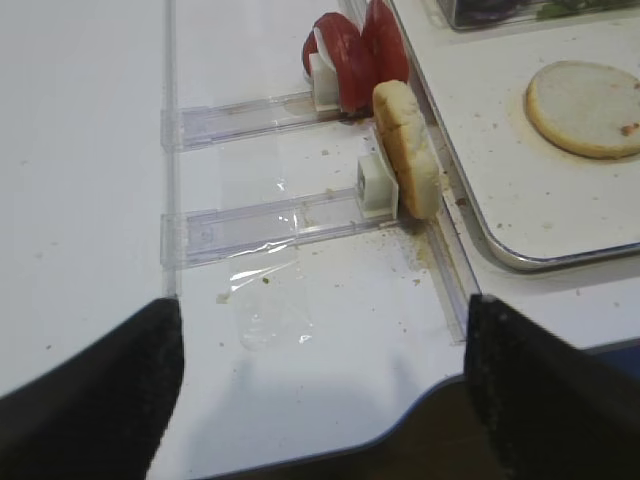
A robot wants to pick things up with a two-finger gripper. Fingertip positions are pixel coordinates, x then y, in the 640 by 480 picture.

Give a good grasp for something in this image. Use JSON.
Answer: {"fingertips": [[363, 152], [440, 134]]}

